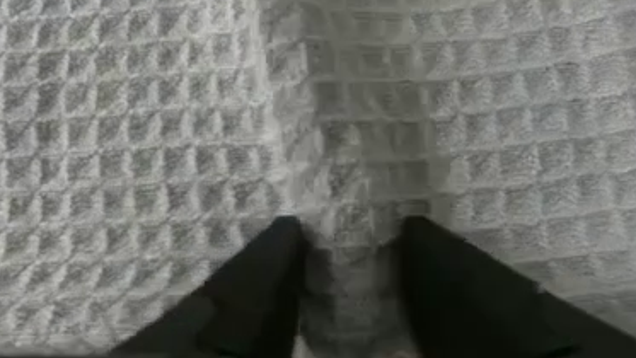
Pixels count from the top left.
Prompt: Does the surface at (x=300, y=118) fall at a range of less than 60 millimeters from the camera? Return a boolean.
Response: False

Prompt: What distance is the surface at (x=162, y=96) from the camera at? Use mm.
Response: 109

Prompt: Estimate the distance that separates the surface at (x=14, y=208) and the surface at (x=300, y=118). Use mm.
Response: 59

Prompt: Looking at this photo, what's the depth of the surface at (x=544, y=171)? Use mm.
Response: 104

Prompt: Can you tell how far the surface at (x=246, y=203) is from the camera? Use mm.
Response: 105

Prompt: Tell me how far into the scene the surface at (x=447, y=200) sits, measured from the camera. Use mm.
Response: 105

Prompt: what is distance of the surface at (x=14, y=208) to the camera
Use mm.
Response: 107

